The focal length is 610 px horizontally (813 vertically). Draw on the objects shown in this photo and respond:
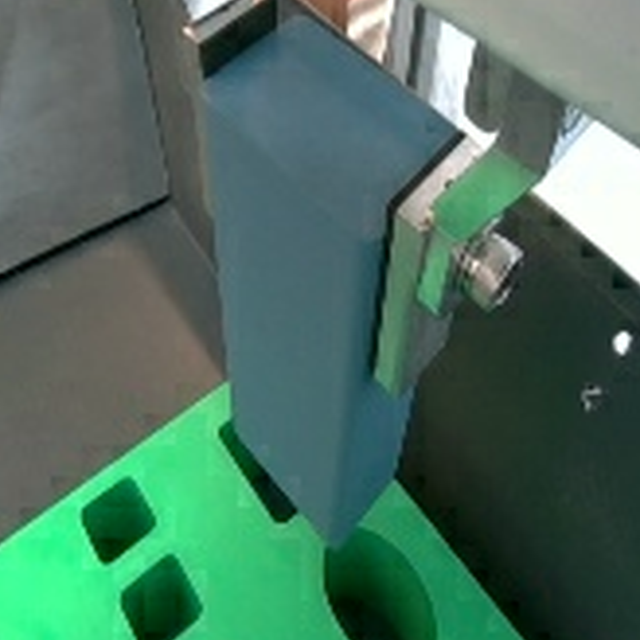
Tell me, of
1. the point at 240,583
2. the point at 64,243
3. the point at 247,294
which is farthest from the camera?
the point at 64,243

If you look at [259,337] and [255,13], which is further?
[259,337]

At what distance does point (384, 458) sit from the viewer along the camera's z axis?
0.602 feet

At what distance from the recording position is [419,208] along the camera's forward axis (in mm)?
118

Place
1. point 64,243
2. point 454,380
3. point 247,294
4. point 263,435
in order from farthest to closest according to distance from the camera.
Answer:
point 64,243 > point 454,380 > point 263,435 > point 247,294

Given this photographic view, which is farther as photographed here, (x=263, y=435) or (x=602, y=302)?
(x=602, y=302)

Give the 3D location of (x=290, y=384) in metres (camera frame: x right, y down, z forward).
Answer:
(-0.008, 0.013, 0.162)

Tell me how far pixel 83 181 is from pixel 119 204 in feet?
0.090

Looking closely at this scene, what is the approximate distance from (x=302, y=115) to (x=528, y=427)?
16.9cm

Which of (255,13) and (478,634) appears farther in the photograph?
(478,634)

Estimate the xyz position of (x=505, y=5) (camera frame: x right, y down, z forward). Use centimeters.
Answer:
(2.3, -2.9, 7.8)

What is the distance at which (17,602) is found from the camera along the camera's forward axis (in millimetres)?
240

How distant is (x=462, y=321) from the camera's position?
0.278 m

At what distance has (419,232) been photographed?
0.377 feet

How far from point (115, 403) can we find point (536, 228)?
0.818ft

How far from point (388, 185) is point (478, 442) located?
0.583 feet

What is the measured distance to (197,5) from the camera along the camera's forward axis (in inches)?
5.30

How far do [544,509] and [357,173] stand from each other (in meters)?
0.177

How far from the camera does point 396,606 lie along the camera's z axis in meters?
0.282

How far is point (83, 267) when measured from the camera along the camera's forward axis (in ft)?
1.409

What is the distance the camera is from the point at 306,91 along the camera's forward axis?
13.7cm

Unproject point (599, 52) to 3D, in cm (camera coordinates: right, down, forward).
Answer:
(3.2, -2.3, 7.3)

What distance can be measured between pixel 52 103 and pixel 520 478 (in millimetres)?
373
